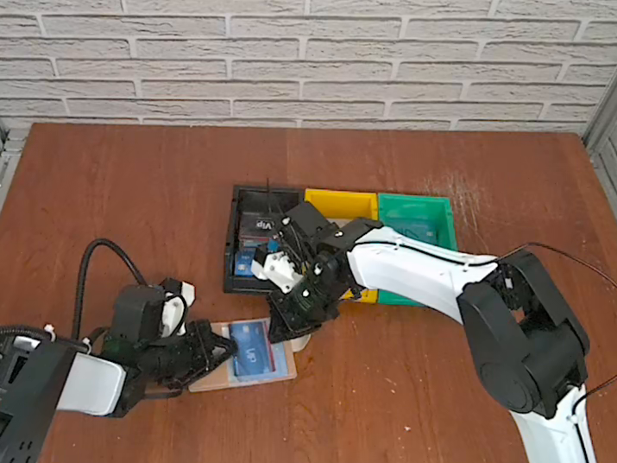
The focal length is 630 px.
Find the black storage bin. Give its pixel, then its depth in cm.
(254, 212), 109.6 cm
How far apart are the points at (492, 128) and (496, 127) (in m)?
0.010
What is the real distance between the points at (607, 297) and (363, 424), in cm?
47.4
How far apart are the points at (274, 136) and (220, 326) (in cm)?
43.2
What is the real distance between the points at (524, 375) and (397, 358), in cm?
40.6
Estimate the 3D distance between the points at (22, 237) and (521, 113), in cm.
97.8
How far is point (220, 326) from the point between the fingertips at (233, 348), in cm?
4.6
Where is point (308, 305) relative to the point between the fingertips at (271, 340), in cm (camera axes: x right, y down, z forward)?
5.0, -7.1, -10.1
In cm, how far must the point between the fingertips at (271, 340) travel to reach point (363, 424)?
18.1
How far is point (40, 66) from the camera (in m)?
1.159
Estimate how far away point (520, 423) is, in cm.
62.1
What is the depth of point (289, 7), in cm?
107.5
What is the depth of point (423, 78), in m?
1.189
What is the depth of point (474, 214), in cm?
113.2
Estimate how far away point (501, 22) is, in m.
1.100
